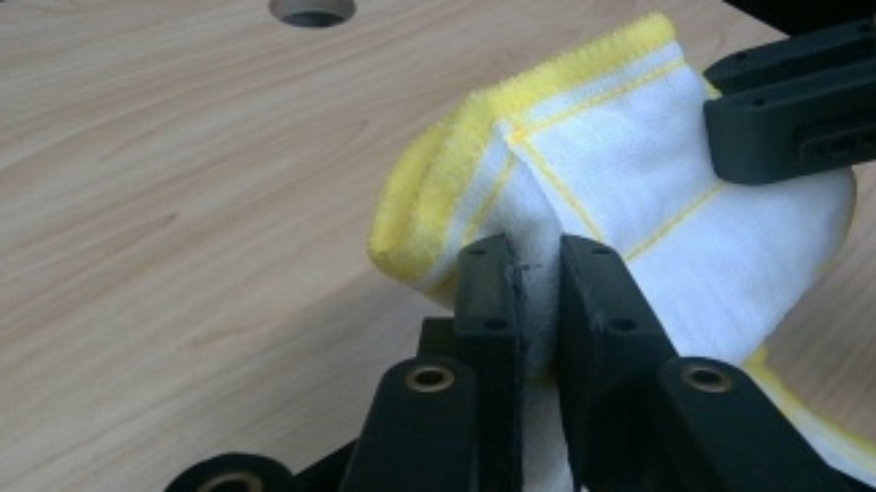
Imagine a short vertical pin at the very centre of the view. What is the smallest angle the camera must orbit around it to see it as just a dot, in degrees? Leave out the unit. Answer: 40
